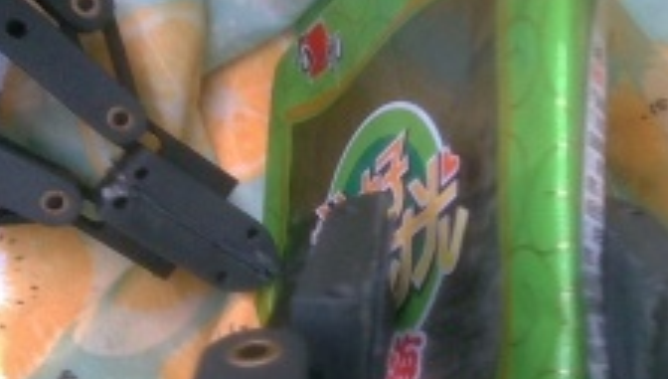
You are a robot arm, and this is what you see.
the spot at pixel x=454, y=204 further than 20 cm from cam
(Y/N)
N.
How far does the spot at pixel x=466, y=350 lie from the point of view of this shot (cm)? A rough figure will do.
8 cm.
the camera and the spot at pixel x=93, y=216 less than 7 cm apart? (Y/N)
N.
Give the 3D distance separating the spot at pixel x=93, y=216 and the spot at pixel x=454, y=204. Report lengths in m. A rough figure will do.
0.09 m.
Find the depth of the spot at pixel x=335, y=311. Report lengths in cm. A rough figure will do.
7 cm.
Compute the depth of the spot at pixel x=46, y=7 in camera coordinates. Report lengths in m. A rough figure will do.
0.14 m.
